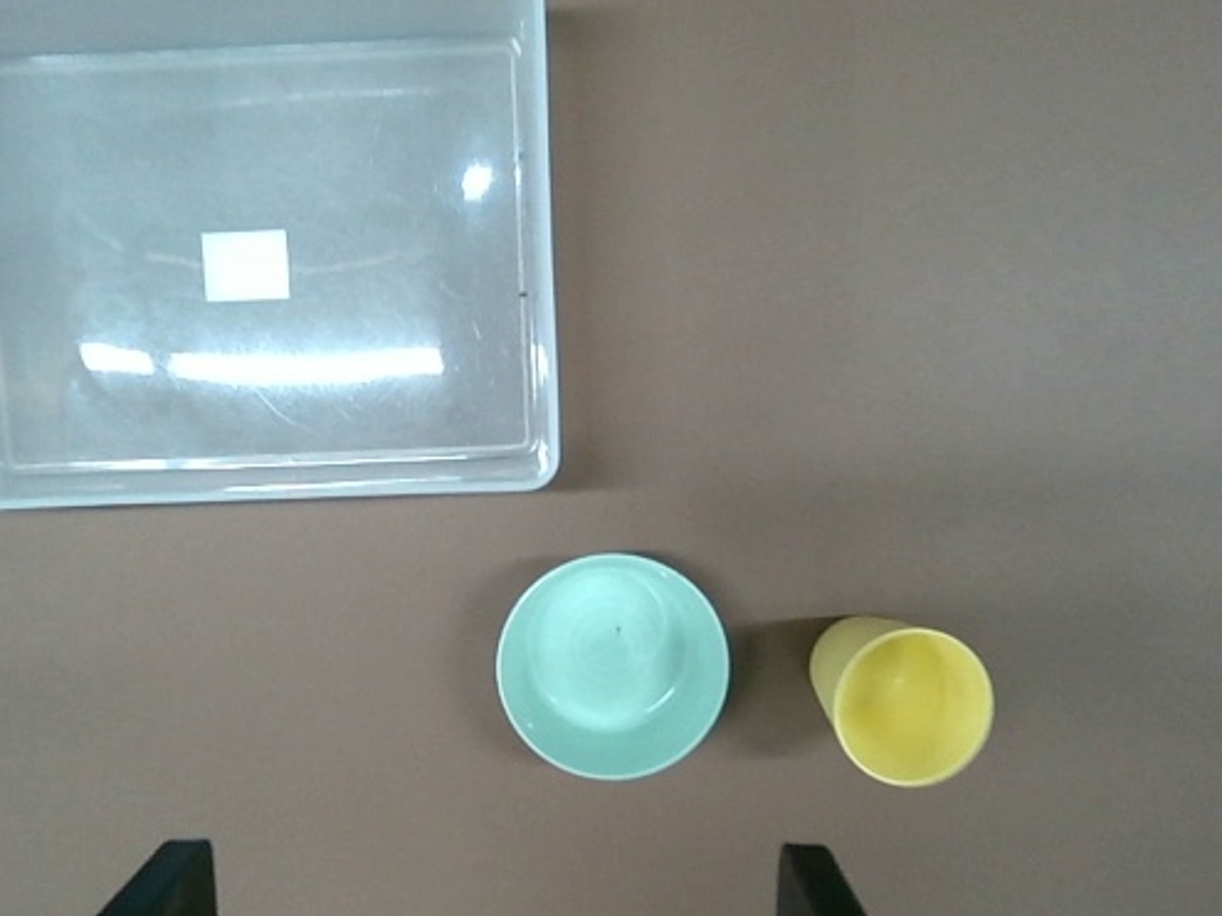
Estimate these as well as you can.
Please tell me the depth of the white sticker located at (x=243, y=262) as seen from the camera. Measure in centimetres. Close to 50.8 centimetres.
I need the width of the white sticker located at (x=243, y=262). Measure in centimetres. I'd put it at 4.5 centimetres.
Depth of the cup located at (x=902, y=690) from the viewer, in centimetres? 51.9 centimetres, roughly.
